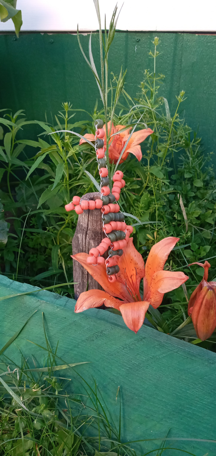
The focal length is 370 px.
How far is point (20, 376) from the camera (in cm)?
41.4
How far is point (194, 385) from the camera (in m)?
0.364
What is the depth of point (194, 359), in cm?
36.5
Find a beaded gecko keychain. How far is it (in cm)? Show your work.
Location: (108, 212)
Edges: (99, 119), (111, 281)
Size in the image = √((111 - 99)² + (281 - 119)²) = 162 px
Real size ≈ 16.2 cm
Depth = focal length × real size / size in the image = 370 × 16.2 / 162 = 37.0 cm
